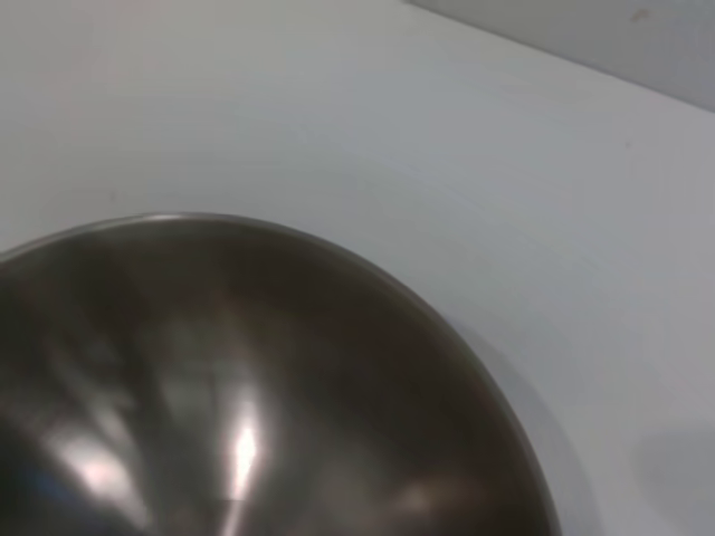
From the viewpoint of this photo, point (487, 174) is 344 mm away.
From the viewpoint of this photo, point (444, 34) is 395 mm away.
From the viewpoint of this photo, point (611, 149) is 352 mm away.
From the viewpoint of this photo, point (60, 112) is 349 mm away.
From the viewpoint of this photo, point (402, 55) is 385 mm away.
From the viewpoint of this photo, point (284, 414) is 258 mm away.
From the viewpoint of this photo, point (589, 116) is 364 mm away.
